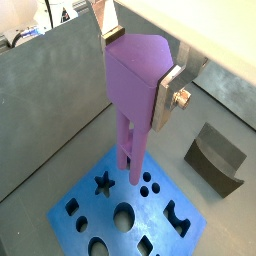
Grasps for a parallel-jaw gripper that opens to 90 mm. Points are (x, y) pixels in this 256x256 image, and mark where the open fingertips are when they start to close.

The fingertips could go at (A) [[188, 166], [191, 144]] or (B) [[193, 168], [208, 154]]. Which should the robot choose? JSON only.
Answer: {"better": "B", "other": "off_balance"}

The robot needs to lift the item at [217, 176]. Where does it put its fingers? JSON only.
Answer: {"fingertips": [[220, 166], [228, 197]]}

